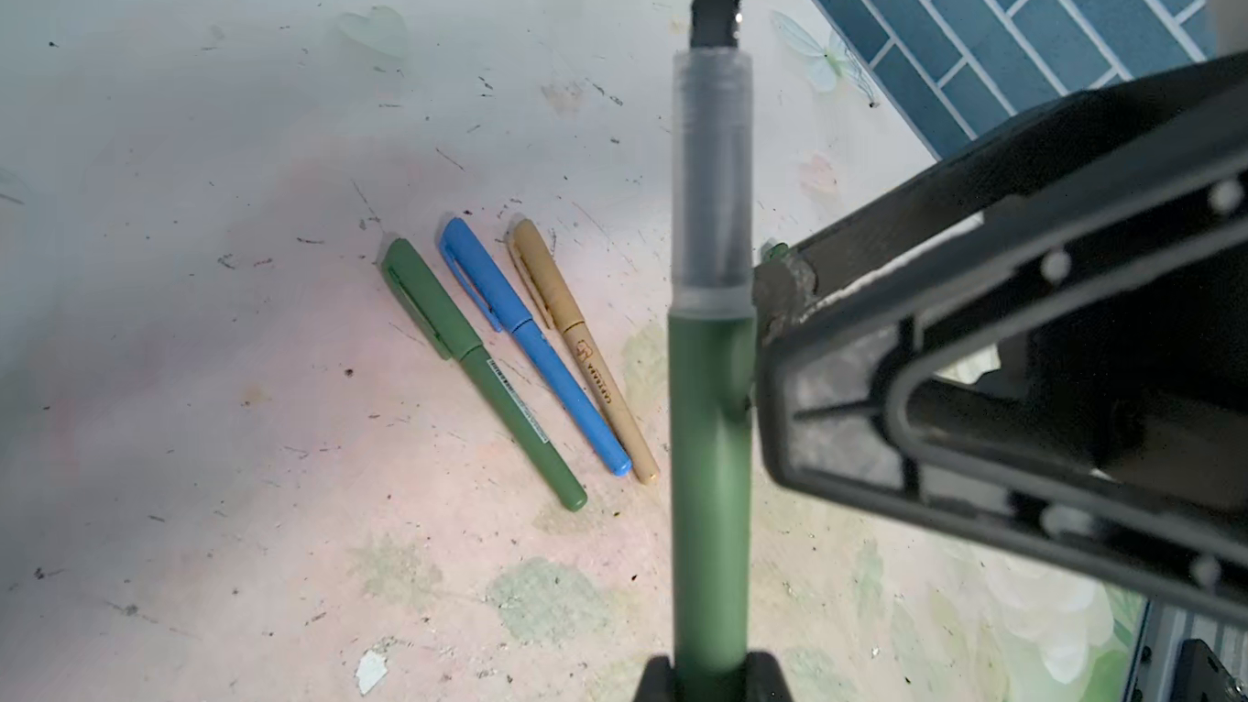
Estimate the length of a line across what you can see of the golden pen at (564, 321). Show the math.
Real size ≈ 13.3 cm
Endpoints: (514, 225), (648, 482)
Size in the image = √((648 − 514)² + (482 − 225)²) = 290 px
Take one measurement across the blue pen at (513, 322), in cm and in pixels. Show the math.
Real size ≈ 13.6 cm
Endpoints: (444, 227), (624, 475)
Size in the image = √((624 − 444)² + (475 − 227)²) = 306 px
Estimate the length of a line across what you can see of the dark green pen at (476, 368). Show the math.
Real size ≈ 13.5 cm
Endpoints: (388, 248), (579, 508)
Size in the image = √((579 − 388)² + (508 − 248)²) = 323 px
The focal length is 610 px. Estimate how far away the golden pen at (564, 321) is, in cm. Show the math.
Depth = focal length × real size / size in the image = 610 × 13.3 / 290 = 28.0 cm
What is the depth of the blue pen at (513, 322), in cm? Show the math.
Depth = focal length × real size / size in the image = 610 × 13.6 / 306 = 27.1 cm
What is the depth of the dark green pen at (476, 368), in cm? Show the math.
Depth = focal length × real size / size in the image = 610 × 13.5 / 323 = 25.5 cm
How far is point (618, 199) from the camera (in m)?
0.352
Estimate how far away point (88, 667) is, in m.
0.182
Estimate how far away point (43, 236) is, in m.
0.219
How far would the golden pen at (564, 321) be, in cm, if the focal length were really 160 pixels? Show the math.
Depth = focal length × real size / size in the image = 160 × 13.3 / 290 = 7.3 cm
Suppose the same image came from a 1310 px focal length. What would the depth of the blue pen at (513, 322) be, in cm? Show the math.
Depth = focal length × real size / size in the image = 1310 × 13.6 / 306 = 58.2 cm
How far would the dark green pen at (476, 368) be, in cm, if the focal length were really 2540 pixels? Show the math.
Depth = focal length × real size / size in the image = 2540 × 13.5 / 323 = 106.2 cm
